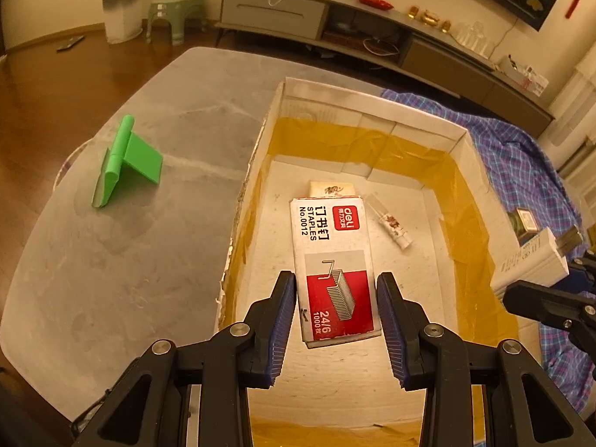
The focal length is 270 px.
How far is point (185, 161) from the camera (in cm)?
30.1
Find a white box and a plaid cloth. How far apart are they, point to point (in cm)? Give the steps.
White box: pixel (336, 295), depth ≈ 11.7 cm
Plaid cloth: pixel (524, 179), depth ≈ 50.7 cm
Difference across the image ≈ 45.4 cm
Depth difference = 50.7 - 11.7 = 39.0 cm
Total distance = √(difference across the image² + depth difference²) = √(45.4² + 39.0²) = 59.9 cm
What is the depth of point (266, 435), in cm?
13.8
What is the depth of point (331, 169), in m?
0.344
